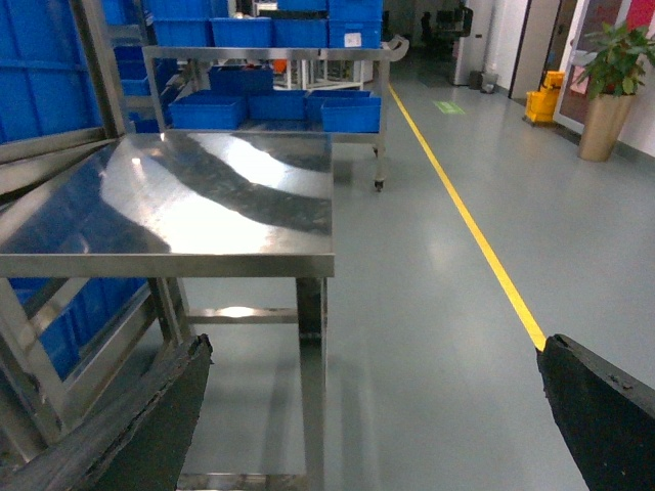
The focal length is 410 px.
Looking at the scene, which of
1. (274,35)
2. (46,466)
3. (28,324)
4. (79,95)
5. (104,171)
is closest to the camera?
(46,466)

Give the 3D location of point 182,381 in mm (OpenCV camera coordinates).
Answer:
(-31, 26, 84)

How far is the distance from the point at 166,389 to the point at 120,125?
116.2cm

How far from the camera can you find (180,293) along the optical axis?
131.0 centimetres

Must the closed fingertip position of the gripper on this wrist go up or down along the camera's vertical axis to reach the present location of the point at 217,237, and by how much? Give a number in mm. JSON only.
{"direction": "up", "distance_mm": 46}

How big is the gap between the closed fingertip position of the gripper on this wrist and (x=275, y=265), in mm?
461

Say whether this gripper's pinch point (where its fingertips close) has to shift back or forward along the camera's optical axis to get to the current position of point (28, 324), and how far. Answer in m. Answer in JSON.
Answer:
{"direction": "forward", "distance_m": 0.561}

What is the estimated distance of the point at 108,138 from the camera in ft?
3.43

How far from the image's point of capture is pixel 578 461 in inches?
3.41

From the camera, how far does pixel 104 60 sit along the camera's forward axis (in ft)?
3.21

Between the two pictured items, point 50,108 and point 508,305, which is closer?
point 50,108

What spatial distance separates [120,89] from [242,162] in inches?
17.24

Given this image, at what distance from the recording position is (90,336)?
111.4cm

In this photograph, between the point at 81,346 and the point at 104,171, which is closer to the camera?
the point at 104,171

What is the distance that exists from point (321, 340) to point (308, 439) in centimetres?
26.8

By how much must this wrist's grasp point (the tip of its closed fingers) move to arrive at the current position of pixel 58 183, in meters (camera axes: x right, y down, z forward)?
(-0.528, -0.156, 0.672)

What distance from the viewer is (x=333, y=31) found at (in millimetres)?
2481

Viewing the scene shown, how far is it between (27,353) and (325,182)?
1.903 ft

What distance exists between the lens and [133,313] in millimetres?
1236

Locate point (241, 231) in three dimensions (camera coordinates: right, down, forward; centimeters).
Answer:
(-13.7, -3.3, 60.7)

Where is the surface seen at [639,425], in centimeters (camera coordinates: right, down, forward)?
(5.3, 3.0, 7.2)

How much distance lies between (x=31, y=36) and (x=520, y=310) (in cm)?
176.9

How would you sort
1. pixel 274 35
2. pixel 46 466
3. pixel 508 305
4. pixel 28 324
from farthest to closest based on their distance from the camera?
pixel 274 35 → pixel 508 305 → pixel 28 324 → pixel 46 466

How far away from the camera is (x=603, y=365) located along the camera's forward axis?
0.09m

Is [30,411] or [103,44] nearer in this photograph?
[30,411]

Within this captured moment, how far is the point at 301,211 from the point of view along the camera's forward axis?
67.0 centimetres

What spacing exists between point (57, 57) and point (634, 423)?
3.913 feet
